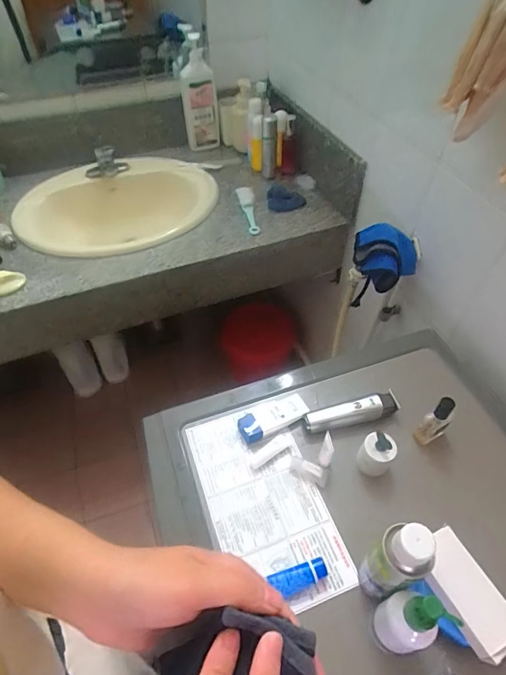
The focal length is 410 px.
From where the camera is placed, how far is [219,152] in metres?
1.31

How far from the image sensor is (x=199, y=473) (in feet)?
1.94

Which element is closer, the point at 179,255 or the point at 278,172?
the point at 179,255

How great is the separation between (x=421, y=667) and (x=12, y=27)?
2566 mm

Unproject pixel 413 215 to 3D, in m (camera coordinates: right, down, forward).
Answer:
(0.346, -0.265, 0.891)

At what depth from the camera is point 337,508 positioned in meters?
0.57

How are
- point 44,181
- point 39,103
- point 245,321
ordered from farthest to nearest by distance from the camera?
1. point 245,321
2. point 44,181
3. point 39,103

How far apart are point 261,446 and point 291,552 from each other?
14.9cm

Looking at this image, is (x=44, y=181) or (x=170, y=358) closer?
(x=44, y=181)

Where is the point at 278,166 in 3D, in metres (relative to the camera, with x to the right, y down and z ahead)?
(0.075, -0.505, 1.219)

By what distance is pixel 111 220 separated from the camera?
128.1 centimetres

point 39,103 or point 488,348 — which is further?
point 39,103

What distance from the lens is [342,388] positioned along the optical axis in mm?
702

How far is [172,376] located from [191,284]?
0.81 meters

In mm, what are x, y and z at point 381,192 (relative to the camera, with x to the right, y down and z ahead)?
(293, -329, 939)

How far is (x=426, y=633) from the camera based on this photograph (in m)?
0.40

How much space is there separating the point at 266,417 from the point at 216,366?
108.0cm

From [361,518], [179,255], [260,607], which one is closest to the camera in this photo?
[260,607]

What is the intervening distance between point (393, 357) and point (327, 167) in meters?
0.62

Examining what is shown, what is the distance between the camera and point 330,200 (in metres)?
1.08

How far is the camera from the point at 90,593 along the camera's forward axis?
0.23 m

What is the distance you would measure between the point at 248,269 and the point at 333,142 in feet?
1.26

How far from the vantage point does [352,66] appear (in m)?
1.00
